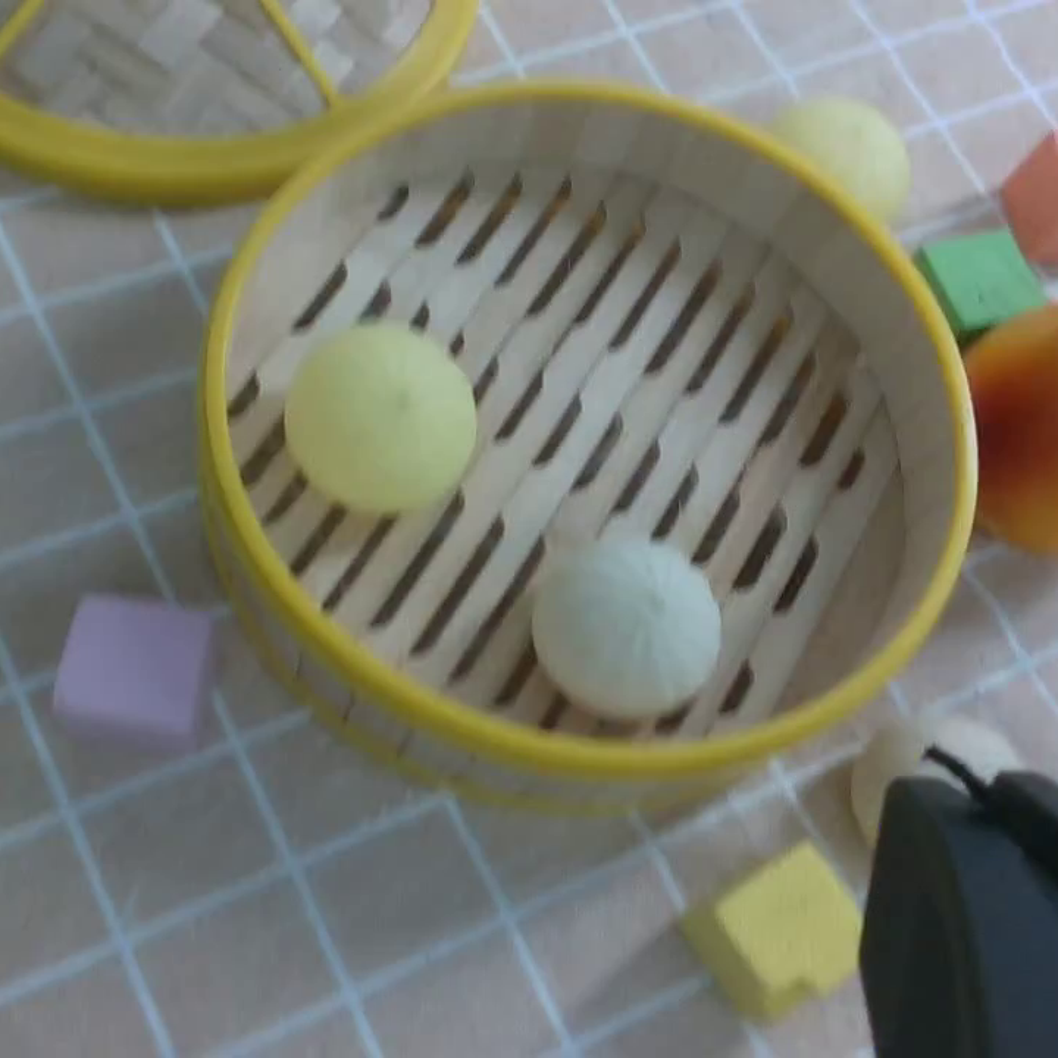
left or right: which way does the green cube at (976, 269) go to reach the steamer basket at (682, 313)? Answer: Left.
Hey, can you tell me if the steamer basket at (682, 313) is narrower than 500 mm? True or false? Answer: True.
